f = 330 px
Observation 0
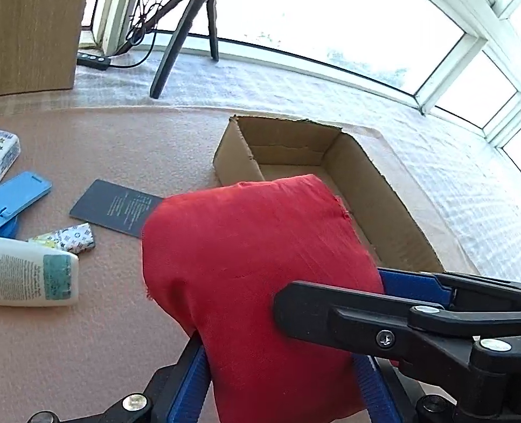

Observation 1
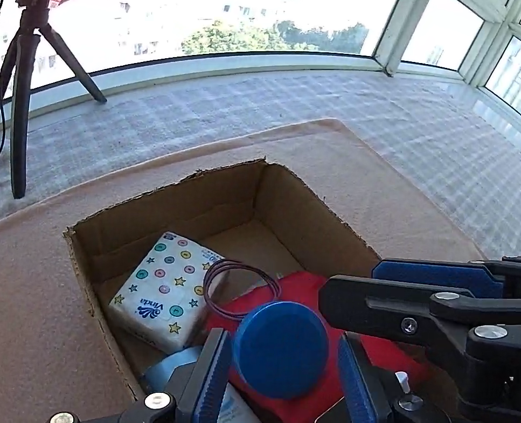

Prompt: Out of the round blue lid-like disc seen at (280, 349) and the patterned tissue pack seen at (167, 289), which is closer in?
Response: the round blue lid-like disc

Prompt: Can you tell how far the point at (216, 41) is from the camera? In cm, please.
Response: 52.4 centimetres

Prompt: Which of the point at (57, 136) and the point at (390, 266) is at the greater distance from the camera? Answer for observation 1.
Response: the point at (57, 136)

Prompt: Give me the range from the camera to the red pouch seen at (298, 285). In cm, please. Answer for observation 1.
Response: 21.9 centimetres

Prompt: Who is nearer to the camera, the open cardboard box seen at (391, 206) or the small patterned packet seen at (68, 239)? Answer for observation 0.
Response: the small patterned packet

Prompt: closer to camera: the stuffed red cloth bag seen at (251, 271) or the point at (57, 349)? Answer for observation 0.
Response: the stuffed red cloth bag seen at (251, 271)

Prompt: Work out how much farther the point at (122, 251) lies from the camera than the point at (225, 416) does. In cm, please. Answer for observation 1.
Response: 7.1 centimetres

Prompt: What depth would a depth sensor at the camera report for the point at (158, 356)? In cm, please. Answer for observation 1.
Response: 19.3 centimetres

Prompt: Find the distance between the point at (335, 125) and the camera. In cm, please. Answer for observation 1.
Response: 47.3 centimetres

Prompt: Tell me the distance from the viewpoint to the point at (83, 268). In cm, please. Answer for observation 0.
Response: 22.9 centimetres

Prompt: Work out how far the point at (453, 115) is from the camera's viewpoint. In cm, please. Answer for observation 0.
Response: 112.5 centimetres

